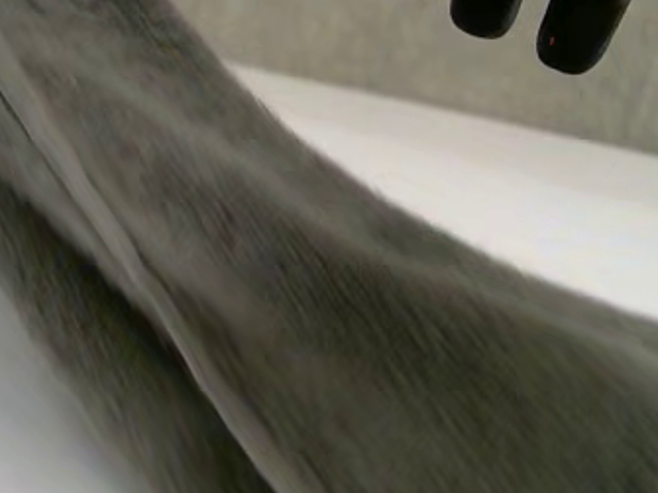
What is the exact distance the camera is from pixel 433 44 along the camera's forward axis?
0.701 metres

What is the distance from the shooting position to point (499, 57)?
26.39 inches

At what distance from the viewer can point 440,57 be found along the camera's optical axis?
701 mm

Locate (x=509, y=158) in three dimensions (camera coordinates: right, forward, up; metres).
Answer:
(0.130, 0.574, 0.064)

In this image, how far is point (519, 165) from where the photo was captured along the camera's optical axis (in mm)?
553

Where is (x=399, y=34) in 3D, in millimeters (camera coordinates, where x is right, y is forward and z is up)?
(64, 718, 196)

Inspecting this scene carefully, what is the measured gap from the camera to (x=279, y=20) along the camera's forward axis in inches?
31.06

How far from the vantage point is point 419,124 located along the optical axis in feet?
2.119

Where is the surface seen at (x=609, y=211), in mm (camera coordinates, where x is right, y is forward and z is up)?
(167, 479, 21)

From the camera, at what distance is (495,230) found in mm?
433

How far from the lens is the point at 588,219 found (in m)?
0.460

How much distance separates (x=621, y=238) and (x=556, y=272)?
0.214 ft

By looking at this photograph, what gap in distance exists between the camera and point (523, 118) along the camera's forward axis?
67.1 cm
